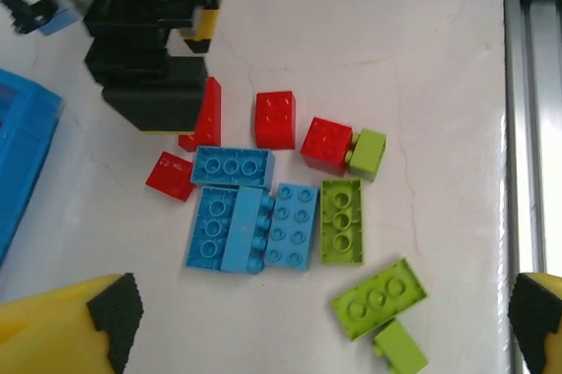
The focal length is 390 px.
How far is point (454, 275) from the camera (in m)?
0.284
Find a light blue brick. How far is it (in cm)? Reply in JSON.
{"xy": [246, 243], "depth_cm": 28.3}
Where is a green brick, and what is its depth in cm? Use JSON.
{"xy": [385, 295], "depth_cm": 27.7}
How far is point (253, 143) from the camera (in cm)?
34.3
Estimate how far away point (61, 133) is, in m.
0.376
